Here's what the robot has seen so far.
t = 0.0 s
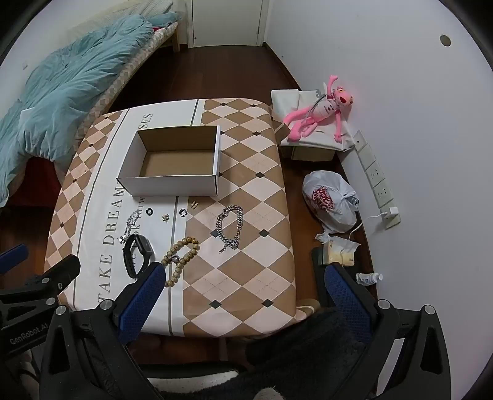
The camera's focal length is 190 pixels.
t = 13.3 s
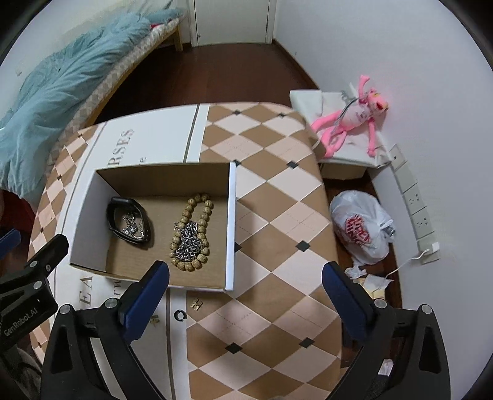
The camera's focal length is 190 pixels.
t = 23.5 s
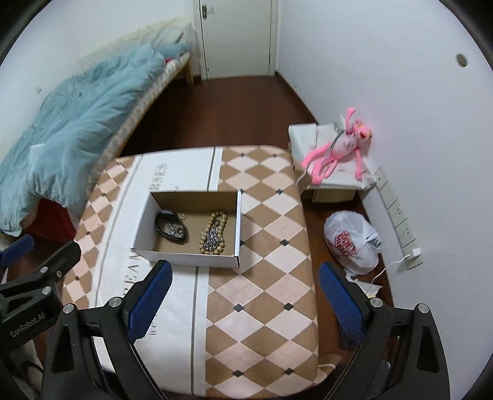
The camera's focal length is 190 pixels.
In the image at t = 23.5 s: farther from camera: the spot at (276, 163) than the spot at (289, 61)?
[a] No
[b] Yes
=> [a]
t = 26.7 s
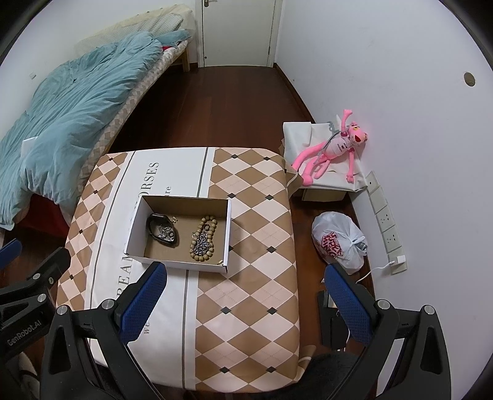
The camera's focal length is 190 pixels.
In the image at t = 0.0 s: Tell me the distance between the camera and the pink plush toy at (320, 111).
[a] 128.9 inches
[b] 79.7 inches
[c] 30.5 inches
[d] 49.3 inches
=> [c]
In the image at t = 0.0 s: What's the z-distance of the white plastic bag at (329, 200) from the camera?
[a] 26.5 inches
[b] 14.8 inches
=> [a]
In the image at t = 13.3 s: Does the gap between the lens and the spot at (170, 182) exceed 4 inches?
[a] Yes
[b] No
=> [a]
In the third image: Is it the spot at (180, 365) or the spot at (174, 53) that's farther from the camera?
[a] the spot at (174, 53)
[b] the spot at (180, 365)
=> [a]
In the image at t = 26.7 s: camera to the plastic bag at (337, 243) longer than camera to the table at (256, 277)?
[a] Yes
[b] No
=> [a]
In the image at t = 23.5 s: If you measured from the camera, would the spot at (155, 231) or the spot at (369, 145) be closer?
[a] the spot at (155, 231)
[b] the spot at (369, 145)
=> [a]
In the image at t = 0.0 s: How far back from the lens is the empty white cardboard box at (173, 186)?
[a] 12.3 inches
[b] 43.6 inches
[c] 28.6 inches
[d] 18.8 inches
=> [a]
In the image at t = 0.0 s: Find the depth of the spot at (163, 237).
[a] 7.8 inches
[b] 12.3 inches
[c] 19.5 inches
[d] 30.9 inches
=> [b]
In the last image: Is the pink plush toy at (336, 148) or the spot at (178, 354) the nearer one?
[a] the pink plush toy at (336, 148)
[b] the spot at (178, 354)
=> [b]
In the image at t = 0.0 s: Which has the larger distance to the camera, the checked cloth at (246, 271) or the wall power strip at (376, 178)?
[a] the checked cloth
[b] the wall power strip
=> [b]
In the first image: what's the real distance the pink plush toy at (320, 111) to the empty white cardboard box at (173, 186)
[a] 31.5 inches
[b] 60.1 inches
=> [a]
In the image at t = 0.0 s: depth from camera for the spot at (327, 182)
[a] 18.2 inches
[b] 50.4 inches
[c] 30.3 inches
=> [c]
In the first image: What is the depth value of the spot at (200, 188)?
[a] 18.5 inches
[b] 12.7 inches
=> [b]
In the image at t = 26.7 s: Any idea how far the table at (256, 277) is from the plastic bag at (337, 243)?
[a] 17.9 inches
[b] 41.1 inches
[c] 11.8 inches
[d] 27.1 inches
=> [a]
